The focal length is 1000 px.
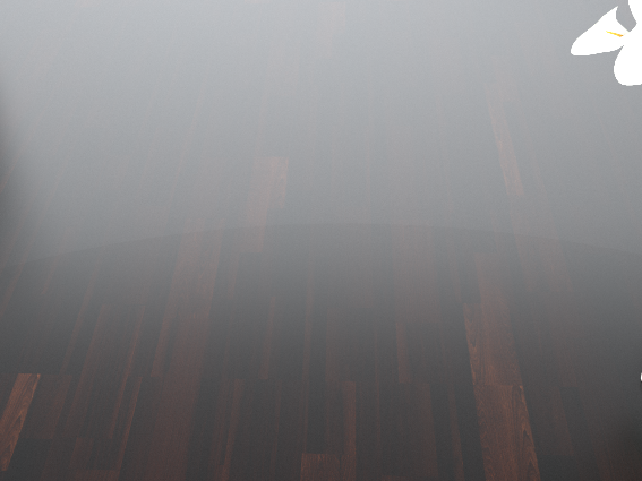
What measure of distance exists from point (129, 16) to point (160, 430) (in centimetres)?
165

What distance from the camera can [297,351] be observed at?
1.82 metres

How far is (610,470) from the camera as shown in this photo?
161cm

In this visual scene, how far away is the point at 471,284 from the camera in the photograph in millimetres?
1955

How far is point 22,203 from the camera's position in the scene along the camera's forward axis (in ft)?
7.19

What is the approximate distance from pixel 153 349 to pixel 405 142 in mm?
855

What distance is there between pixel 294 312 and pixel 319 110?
75 cm

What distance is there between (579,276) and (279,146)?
0.76 metres

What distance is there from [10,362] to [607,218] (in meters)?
1.23

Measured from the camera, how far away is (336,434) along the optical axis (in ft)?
5.46

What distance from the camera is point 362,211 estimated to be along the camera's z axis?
2.15 m

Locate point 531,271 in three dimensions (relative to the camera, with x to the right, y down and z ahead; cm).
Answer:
(41, 6, 199)

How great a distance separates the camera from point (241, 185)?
2.23 meters

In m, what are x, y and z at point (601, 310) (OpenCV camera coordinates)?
(0.51, 0.13, 1.89)

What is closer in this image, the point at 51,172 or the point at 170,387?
the point at 170,387

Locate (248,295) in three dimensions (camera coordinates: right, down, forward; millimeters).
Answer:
(-141, 107, 1936)

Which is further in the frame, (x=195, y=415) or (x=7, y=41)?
(x=7, y=41)

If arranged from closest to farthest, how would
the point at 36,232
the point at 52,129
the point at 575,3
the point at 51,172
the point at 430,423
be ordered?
the point at 430,423 → the point at 36,232 → the point at 51,172 → the point at 52,129 → the point at 575,3

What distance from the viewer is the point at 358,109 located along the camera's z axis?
248cm

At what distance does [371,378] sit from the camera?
1.76m

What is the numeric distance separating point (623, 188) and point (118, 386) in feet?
3.80

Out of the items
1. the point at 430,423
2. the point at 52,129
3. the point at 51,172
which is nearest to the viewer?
the point at 430,423

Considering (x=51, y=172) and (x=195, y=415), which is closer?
(x=195, y=415)
